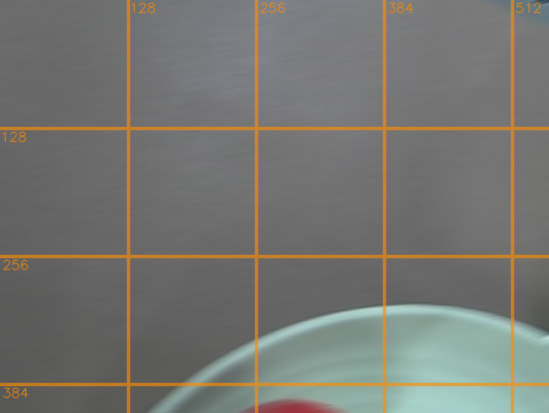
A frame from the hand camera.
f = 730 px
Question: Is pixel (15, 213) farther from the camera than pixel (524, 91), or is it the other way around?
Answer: pixel (524, 91)

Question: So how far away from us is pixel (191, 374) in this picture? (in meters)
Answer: 0.238 metres

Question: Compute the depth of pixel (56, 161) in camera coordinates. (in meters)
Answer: 0.241 metres

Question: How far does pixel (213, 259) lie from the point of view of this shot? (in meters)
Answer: 0.247 metres

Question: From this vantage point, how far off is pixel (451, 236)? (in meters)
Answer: 0.267 metres

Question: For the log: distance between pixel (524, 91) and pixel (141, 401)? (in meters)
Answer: 0.182 metres

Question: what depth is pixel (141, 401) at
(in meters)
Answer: 0.233 metres

